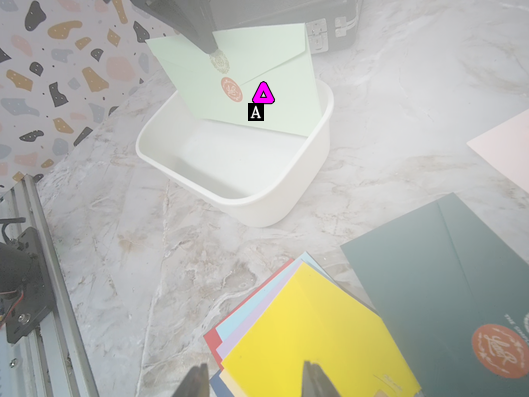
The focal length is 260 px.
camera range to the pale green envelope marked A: 26.5 cm
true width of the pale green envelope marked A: 9.9 cm
